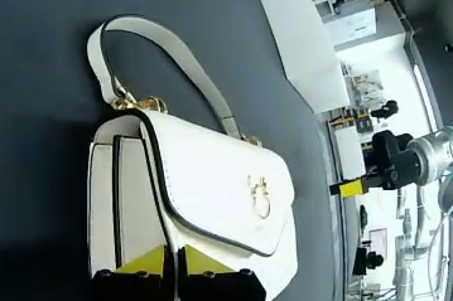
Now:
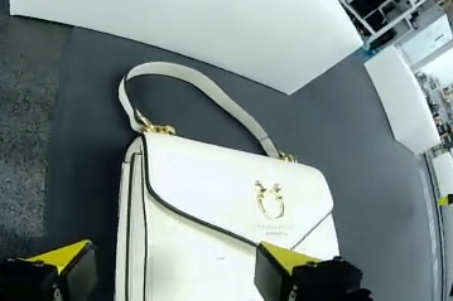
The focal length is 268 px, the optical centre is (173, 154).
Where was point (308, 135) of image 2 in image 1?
out of view
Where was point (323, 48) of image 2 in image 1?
out of view
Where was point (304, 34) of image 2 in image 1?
out of view
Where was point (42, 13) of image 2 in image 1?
out of view
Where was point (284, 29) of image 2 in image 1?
out of view
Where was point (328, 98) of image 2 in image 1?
out of view
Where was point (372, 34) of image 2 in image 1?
hidden
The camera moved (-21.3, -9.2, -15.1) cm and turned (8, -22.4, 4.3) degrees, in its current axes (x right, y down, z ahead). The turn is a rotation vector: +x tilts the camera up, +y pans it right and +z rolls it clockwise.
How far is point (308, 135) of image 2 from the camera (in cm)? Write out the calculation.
In image 1: out of view, so can't triangulate
Estimated depth ≈ 36.8 cm
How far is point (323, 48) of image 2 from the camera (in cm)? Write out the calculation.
In image 1: out of view, so can't triangulate
Estimated depth ≈ 26.5 cm
